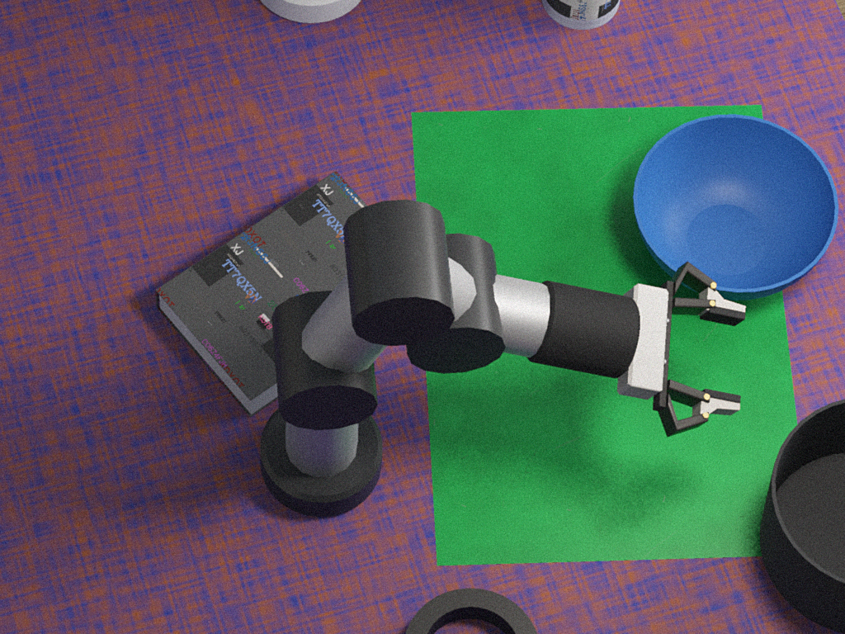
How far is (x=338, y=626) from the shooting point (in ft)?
9.074

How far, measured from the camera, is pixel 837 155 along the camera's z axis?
2.993m

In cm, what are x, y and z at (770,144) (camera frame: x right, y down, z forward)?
(29.4, -14.6, 294.2)

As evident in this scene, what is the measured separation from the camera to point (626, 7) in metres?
3.057

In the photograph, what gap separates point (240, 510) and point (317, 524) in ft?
0.208

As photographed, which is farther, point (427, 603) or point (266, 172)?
point (266, 172)

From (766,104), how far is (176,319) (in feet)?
1.816

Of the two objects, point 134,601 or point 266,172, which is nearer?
point 134,601

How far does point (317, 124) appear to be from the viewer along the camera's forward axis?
2.987m

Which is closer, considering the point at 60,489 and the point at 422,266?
the point at 422,266

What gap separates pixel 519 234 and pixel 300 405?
0.370m

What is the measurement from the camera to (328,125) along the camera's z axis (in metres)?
2.987

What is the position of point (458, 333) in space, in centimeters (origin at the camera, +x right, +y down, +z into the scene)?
(2.7, 1.3, 262.6)

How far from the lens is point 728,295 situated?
9.375ft

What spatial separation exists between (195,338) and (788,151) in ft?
1.726

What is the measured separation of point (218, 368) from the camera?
2855 mm

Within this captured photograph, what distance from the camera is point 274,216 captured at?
2.906 m
